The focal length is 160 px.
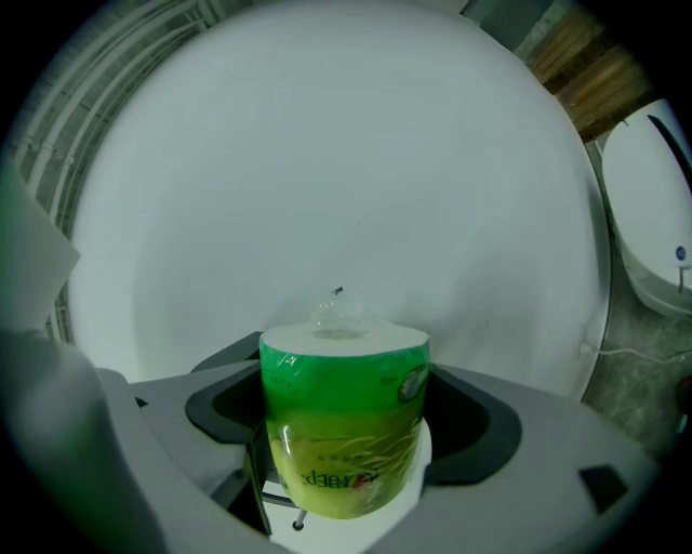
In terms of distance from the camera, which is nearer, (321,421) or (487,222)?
(321,421)

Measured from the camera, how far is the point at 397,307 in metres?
0.144

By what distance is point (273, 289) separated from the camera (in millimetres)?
141

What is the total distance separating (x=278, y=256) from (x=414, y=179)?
151 mm

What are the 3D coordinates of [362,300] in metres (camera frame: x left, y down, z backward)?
(-0.014, 0.019, -0.143)

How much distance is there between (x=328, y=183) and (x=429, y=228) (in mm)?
105

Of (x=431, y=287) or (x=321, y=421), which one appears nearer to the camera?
(x=321, y=421)

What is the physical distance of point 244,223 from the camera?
0.139 m

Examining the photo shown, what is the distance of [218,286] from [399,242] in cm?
18.0

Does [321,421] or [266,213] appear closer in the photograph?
[321,421]

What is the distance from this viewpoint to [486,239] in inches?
5.63

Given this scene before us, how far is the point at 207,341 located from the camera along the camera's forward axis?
13.9cm

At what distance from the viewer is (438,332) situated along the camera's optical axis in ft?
0.475

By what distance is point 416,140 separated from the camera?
139 mm

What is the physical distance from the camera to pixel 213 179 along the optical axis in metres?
0.136

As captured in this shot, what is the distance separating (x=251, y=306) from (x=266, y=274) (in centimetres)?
3.5

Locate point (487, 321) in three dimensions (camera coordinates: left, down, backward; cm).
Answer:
(-15.6, 4.8, -14.6)
